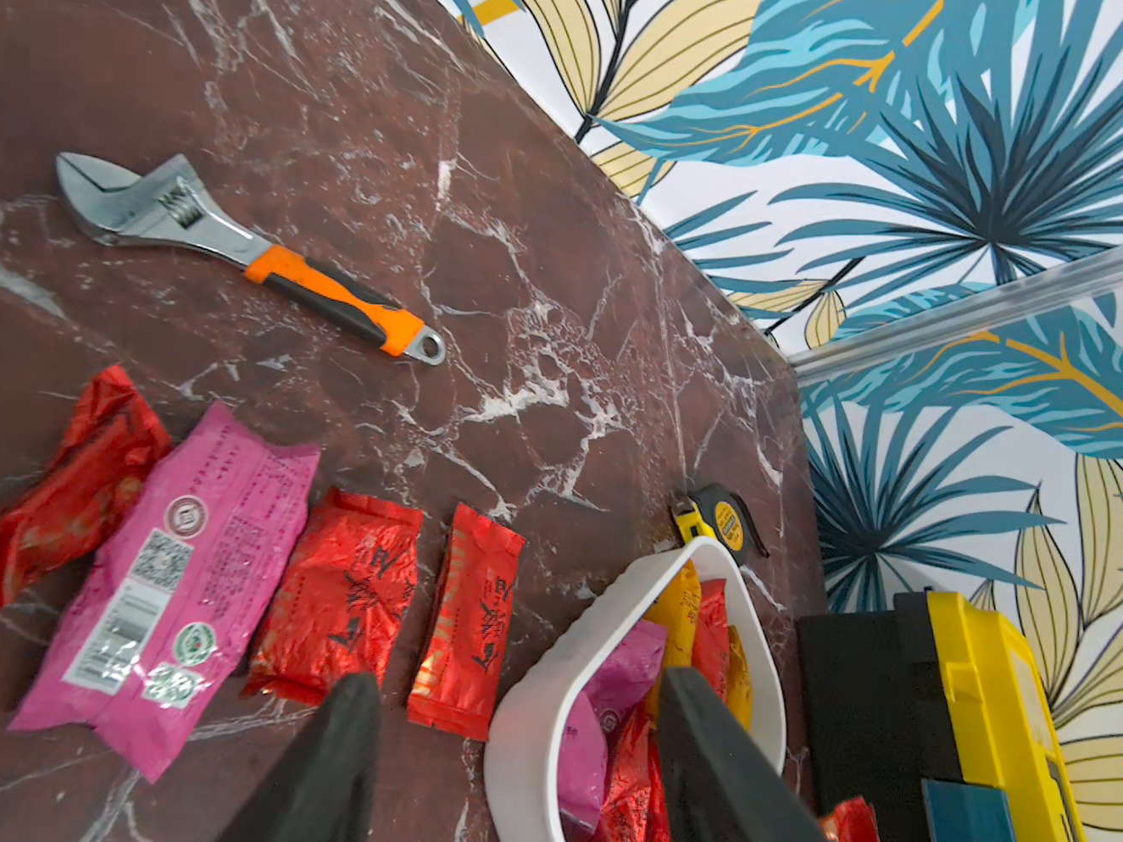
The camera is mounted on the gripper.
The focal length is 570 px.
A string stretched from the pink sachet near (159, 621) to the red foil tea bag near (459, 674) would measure 6.1 inches.
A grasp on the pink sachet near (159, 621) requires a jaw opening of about 2.4 inches.
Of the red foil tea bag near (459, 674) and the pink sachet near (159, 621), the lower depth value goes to the pink sachet.
